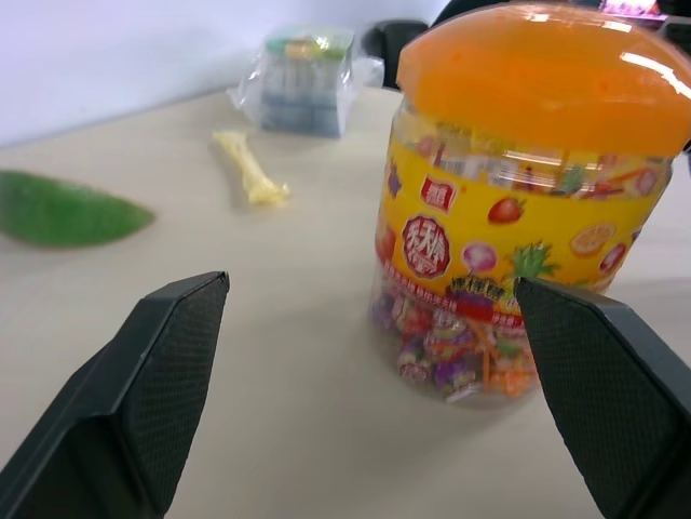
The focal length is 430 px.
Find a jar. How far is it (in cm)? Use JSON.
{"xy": [507, 226], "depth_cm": 17.5}
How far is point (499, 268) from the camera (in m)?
0.19
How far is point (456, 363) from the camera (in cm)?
23.6
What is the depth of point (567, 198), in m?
0.16
